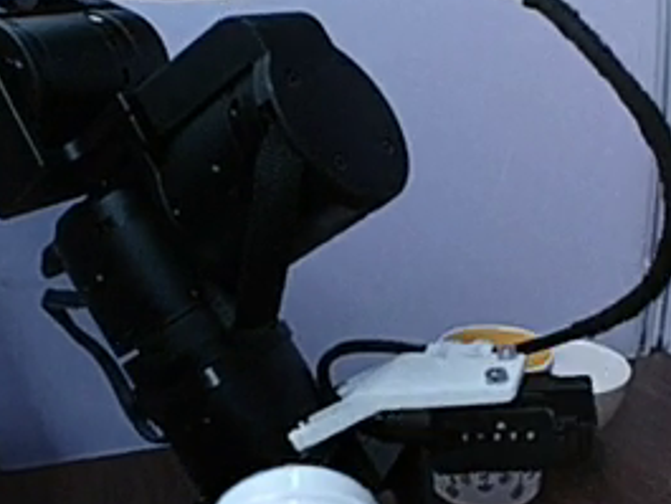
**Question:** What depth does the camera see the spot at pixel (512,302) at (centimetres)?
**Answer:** Looks like 87.1 cm.

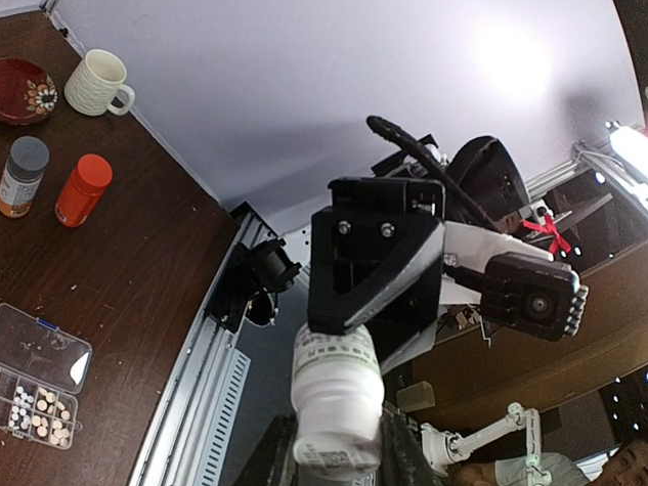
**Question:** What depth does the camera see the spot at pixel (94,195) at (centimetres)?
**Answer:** Looks like 37.4 cm.

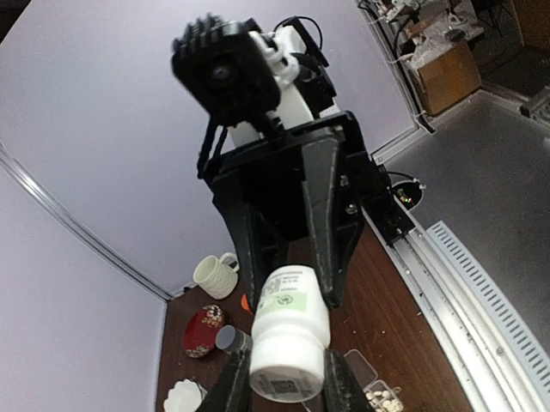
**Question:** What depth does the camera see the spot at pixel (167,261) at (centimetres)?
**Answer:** Looks like 90.5 cm.

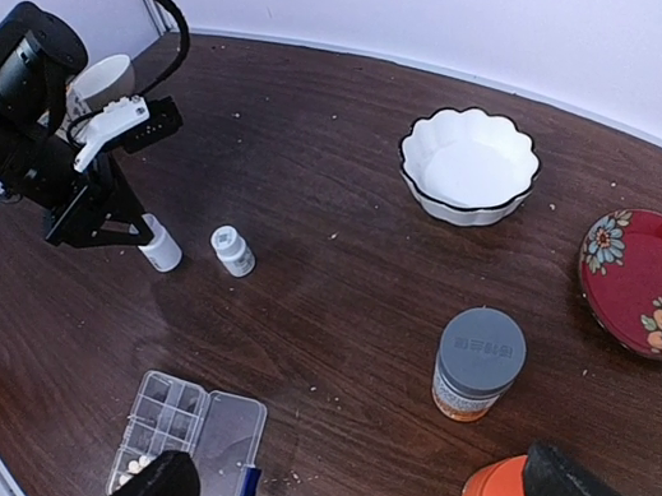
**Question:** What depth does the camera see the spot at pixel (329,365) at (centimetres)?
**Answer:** Looks like 35.7 cm.

